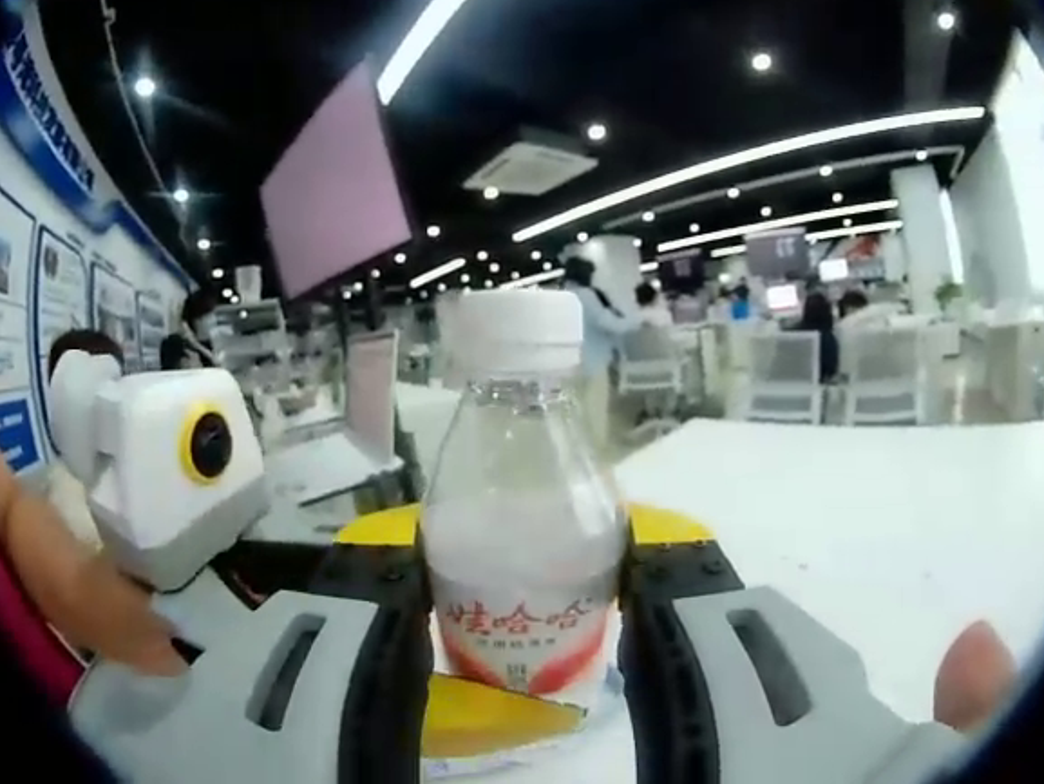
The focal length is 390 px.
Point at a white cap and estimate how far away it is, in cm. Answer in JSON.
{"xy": [511, 332], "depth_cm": 8.1}
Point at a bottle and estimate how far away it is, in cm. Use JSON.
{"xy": [523, 522], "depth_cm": 7.6}
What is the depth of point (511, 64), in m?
2.166
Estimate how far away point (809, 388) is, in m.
1.677
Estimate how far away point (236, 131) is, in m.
1.946
